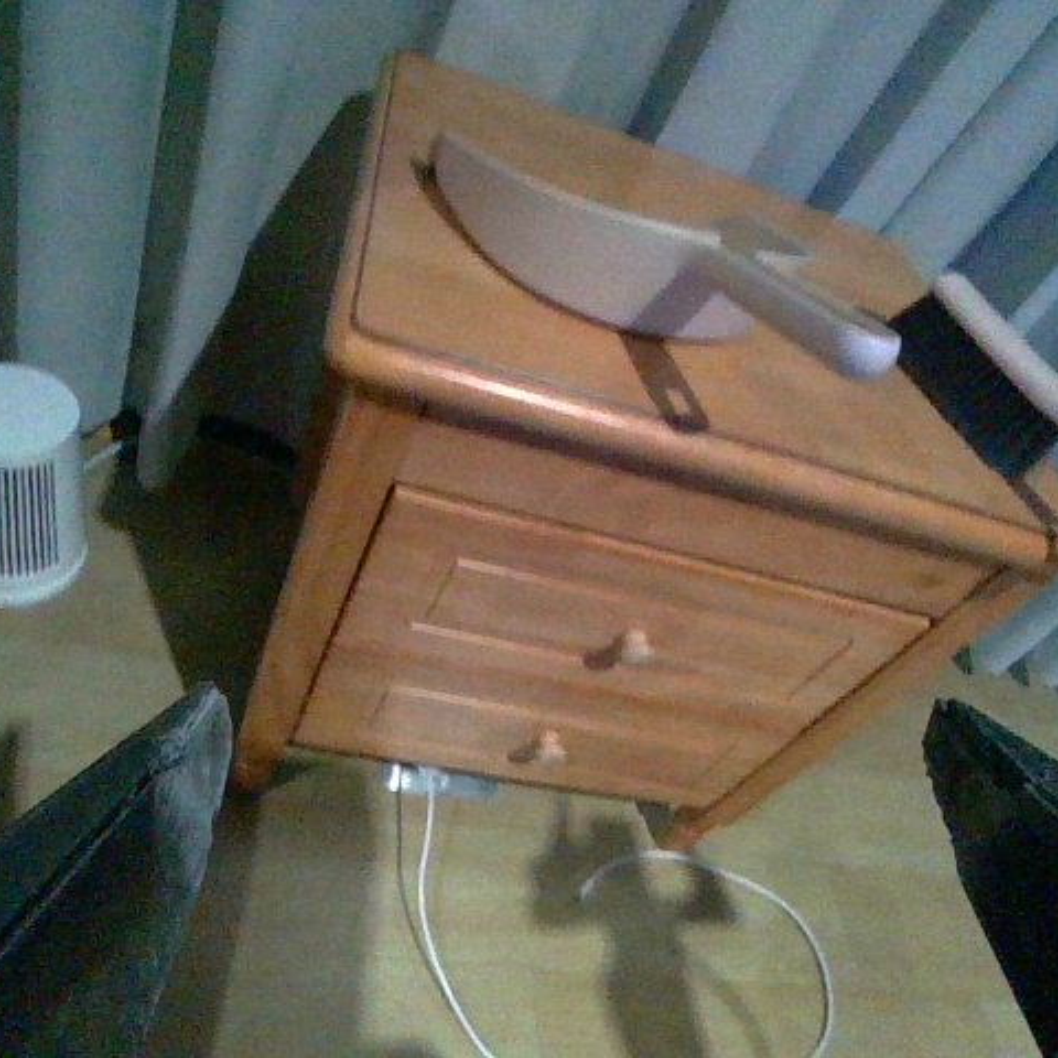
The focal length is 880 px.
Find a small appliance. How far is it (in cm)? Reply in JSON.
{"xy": [3, 486], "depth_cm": 70.3}
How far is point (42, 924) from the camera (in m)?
0.067
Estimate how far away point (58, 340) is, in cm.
79.3
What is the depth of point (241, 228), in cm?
73.0
